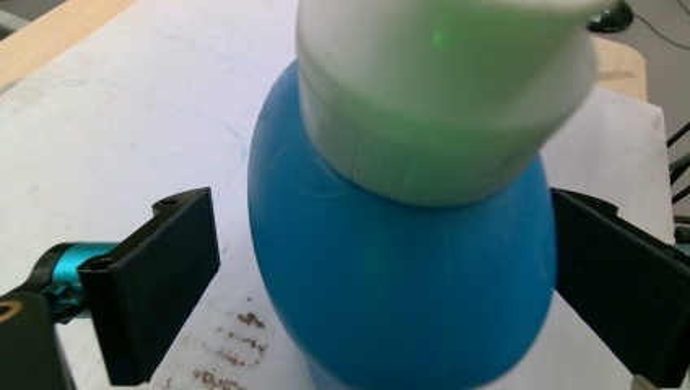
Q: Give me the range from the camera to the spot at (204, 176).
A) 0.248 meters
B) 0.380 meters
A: A) 0.248 meters
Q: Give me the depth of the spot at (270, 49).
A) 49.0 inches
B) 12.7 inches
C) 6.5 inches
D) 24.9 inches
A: B) 12.7 inches
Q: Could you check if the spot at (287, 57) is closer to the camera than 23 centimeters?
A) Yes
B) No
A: B) No
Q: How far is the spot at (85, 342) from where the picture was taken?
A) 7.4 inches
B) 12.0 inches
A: A) 7.4 inches
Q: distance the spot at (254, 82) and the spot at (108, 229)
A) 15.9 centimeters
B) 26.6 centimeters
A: A) 15.9 centimeters
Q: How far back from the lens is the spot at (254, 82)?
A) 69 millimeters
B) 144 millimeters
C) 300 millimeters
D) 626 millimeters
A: C) 300 millimeters
